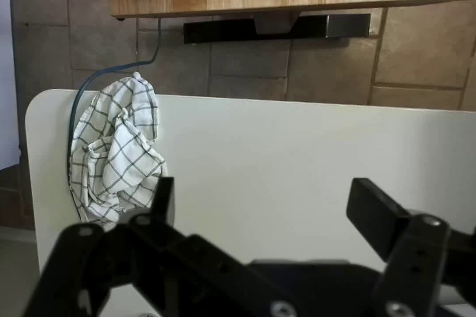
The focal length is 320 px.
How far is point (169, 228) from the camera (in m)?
0.114
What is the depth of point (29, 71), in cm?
145.0
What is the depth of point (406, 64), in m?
1.150
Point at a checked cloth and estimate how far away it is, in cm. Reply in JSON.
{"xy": [115, 159], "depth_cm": 60.3}
